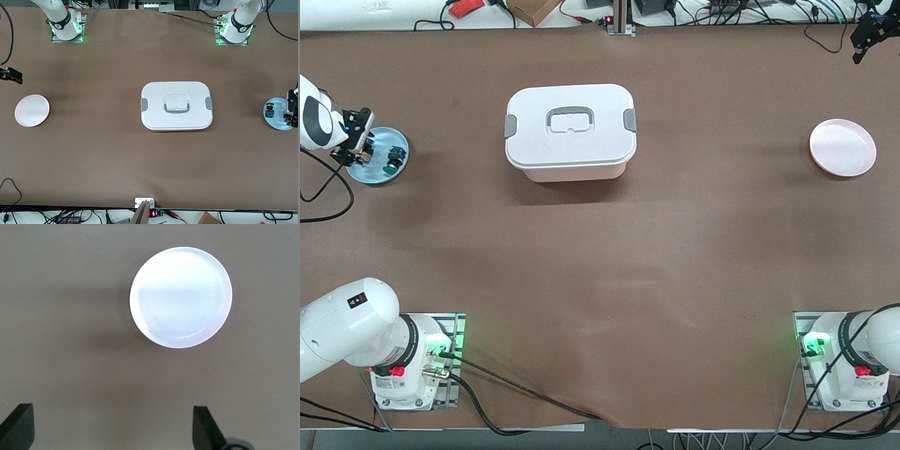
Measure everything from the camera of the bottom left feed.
Prompt: Teleop check: in the wrist view, should I jog up or down to line up with the plate at column 180, row 297, and how far? Tell me briefly.
Response: Target offset 0.050 m up.

Prompt: How far ahead of the fingertips is the plate at column 180, row 297, measured along the gripper's pointing direction? Tell me briefly.
Response: Approximately 0.339 m.

Prompt: Camera view: the plate at column 180, row 297 left or right of the gripper? Tell me briefly.
Response: Right!

